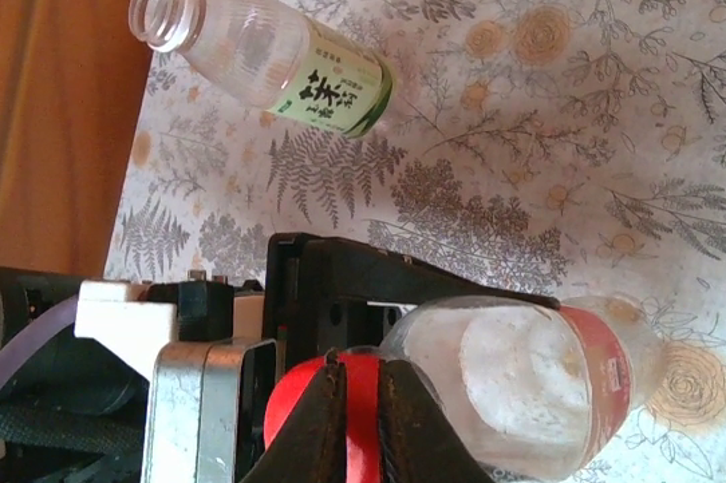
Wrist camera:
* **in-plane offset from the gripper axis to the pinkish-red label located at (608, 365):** Right by 8.0 centimeters / down by 4.7 centimeters
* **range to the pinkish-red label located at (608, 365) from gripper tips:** 10.9 centimeters
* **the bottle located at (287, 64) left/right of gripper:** Left
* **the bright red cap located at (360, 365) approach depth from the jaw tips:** 1.1 centimeters
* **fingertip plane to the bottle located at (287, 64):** 23.6 centimeters
